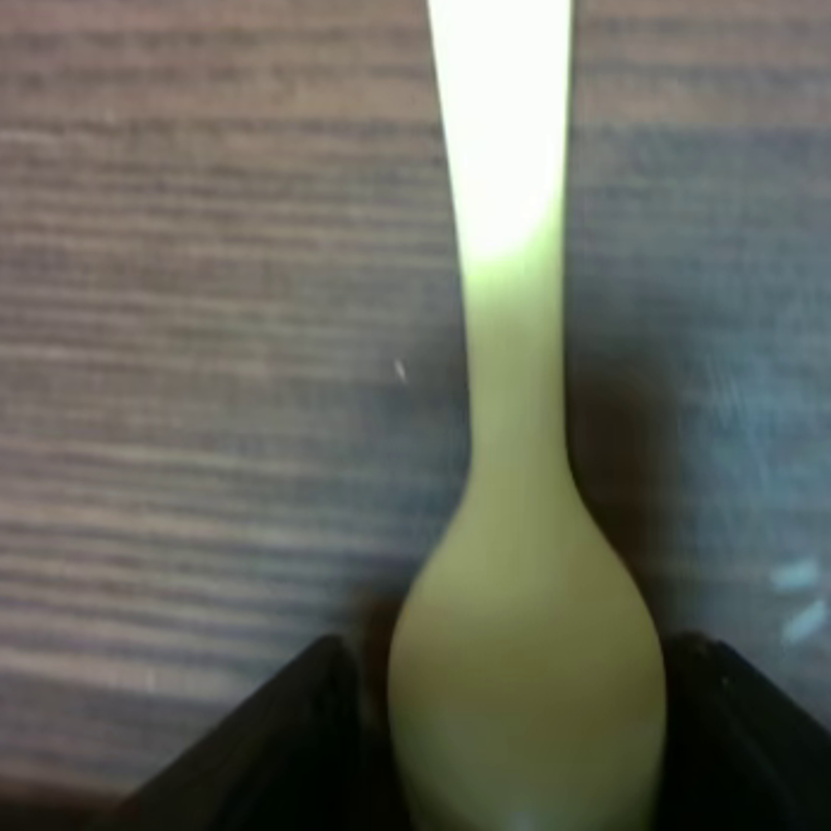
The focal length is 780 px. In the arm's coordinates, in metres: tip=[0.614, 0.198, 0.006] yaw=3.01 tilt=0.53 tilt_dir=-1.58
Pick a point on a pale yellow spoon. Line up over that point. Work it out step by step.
Pale yellow spoon: pixel (525, 664)
Where the gripper would land: (516, 681)
Gap right in the picture ≈ 0.001 m
Gap up in the picture ≈ 0.004 m
Picture right, in the arm's axes = (cos(yaw), sin(yaw)) = (cos(3.01), sin(3.01)) = (-0.991, 0.131)
Picture up, in the arm's axes = (-sin(yaw), cos(yaw)) = (-0.131, -0.991)
Move = gap right * picture right + gap up * picture up = 0.001 * (-0.991, 0.131) + 0.004 * (-0.131, -0.991) = (-0.002, -0.004) m
Goal = tip + move = (0.614, 0.198) + (-0.002, -0.004) = (0.612, 0.194) m
Distance to move = sqrt((-0.002)^2 + (-0.004)^2) = 0.004 m
Lined up to begin with (within 0.02 m)? 0.004 < 0.02, so yes
